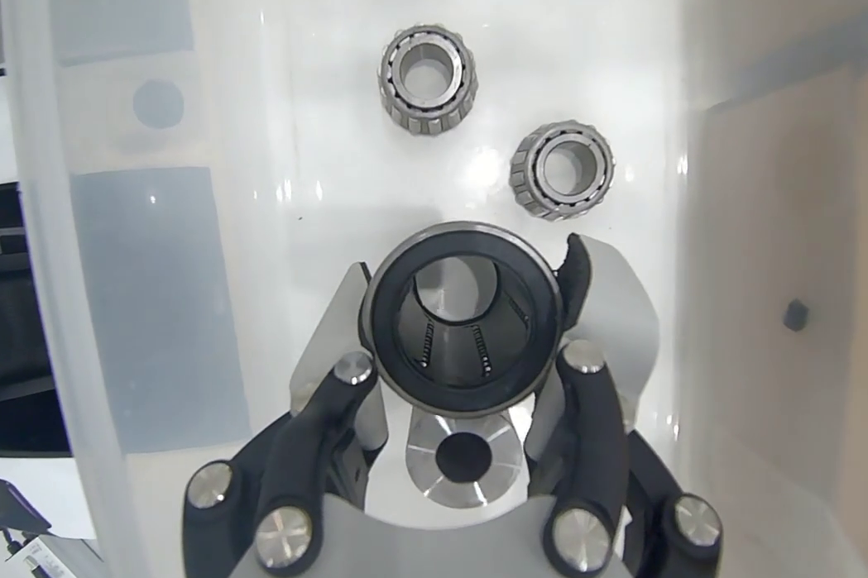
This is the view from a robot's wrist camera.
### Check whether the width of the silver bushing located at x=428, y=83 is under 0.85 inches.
No.

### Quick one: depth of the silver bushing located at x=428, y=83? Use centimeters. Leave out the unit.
15.0

